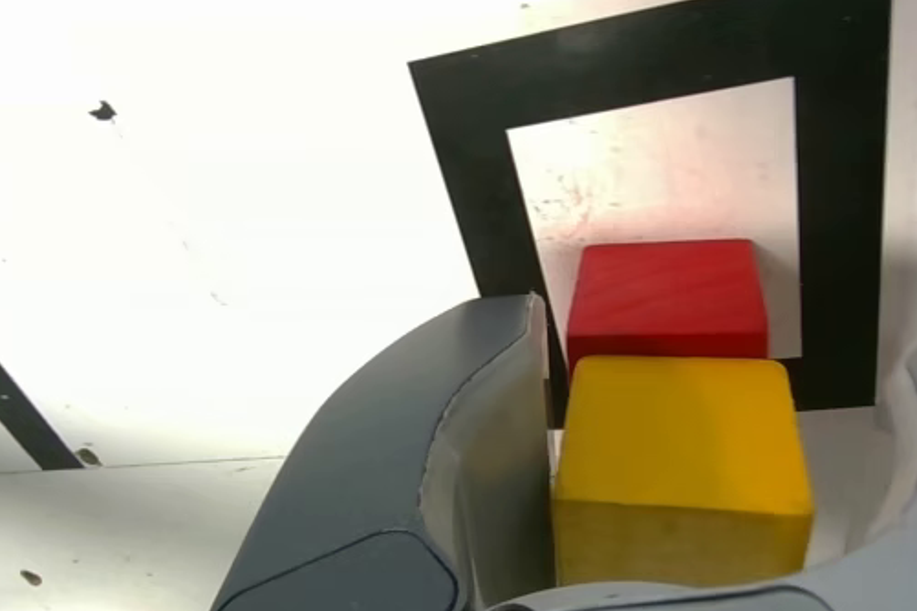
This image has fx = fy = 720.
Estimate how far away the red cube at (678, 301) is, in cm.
14.8
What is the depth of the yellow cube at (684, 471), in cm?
11.7
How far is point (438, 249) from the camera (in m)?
0.182
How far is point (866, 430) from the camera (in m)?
0.193
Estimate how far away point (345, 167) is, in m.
0.172
